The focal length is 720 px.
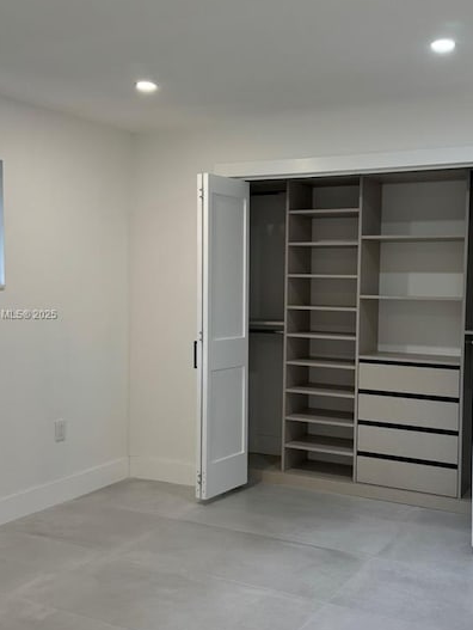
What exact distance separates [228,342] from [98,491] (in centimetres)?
137

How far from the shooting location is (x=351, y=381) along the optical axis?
5.52m

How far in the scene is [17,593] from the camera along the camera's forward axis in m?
3.39

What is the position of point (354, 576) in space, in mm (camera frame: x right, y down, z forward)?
(582, 1291, 3546)

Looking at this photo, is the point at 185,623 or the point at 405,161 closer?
the point at 185,623

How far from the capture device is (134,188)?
5336mm

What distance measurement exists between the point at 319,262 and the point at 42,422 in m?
2.33

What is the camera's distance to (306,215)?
5.42 meters

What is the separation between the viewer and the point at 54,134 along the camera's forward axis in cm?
468

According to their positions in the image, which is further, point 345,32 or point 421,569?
point 421,569

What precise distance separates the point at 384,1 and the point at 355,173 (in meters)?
1.91

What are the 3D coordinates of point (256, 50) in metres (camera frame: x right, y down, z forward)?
(0.09, -1.21, 3.33)

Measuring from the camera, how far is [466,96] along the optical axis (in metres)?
4.04

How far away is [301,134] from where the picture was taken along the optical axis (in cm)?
465

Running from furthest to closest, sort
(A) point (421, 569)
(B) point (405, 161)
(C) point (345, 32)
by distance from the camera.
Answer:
(B) point (405, 161) > (A) point (421, 569) > (C) point (345, 32)

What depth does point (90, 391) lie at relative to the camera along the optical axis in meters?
5.03

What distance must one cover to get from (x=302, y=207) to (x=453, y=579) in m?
2.89

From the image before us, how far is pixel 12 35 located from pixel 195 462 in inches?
120

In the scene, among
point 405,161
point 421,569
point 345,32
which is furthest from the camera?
point 405,161

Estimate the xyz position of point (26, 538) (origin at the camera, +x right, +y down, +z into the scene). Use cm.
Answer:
(-116, 124, 411)

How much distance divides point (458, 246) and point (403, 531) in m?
1.97

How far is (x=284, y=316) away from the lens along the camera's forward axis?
542 centimetres

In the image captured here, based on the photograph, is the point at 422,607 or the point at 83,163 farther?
the point at 83,163
